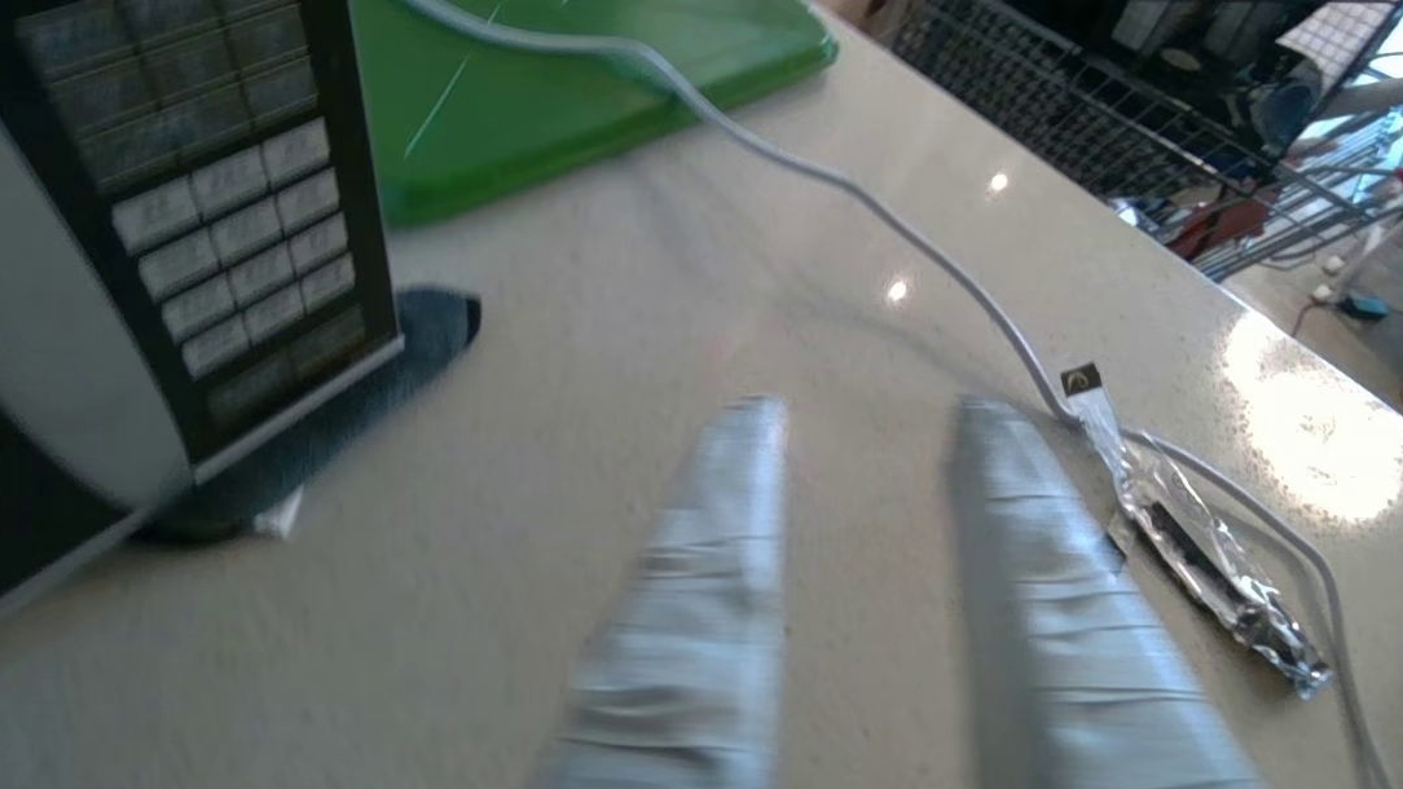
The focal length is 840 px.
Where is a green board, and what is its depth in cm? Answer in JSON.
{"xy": [571, 91], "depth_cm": 50.7}
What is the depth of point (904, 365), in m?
0.495
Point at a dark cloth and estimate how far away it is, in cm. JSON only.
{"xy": [339, 401], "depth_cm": 36.6}
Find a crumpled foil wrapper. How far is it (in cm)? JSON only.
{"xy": [1212, 571], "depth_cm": 47.0}
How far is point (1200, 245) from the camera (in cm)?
105.3
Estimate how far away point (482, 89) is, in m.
0.486
